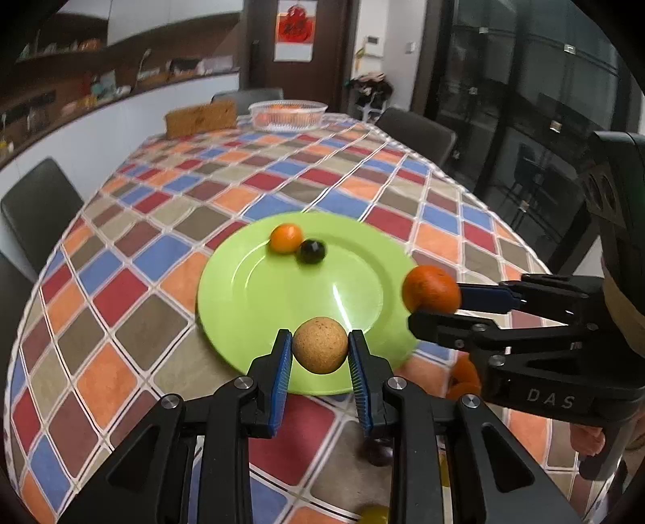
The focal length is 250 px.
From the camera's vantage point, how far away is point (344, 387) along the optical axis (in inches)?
6.29

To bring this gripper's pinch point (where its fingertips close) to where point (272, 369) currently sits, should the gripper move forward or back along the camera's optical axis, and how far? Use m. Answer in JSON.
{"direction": "back", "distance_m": 0.043}

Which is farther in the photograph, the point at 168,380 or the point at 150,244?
the point at 150,244

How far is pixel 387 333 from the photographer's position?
7.93 inches

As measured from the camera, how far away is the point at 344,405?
168 millimetres

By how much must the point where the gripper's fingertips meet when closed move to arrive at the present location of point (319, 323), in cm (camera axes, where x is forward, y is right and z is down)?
(-1.6, 0.0, -1.2)

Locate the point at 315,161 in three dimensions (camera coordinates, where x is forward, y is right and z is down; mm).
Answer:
(490, -11, -240)

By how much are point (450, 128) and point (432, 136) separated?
1.175 m

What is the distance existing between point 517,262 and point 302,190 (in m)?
0.386

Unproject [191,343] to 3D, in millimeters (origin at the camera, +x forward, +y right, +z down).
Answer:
(191, -113, 61)

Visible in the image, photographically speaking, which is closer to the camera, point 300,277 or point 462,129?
point 300,277

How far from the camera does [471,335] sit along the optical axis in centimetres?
9.8

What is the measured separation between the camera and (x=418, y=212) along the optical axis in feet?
1.236

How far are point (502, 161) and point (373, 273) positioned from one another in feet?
4.499

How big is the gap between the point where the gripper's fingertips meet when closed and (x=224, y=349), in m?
0.086

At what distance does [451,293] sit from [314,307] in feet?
0.419

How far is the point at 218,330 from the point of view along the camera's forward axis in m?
0.184

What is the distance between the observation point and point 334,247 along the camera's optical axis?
28.3 cm

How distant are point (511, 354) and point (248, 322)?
7.41 inches

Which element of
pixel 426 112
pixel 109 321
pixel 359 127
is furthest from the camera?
pixel 426 112

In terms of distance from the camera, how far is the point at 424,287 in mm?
131

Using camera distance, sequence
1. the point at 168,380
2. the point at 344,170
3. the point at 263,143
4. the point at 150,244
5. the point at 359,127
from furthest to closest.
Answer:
the point at 359,127, the point at 263,143, the point at 344,170, the point at 150,244, the point at 168,380

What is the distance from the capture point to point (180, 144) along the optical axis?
593 millimetres

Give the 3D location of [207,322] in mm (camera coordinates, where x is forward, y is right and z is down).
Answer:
(186, -92, 39)

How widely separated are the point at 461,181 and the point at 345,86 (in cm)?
131.9

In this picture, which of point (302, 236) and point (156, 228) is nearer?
point (302, 236)

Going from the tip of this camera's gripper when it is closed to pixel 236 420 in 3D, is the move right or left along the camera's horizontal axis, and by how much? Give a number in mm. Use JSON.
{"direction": "left", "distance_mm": 24}
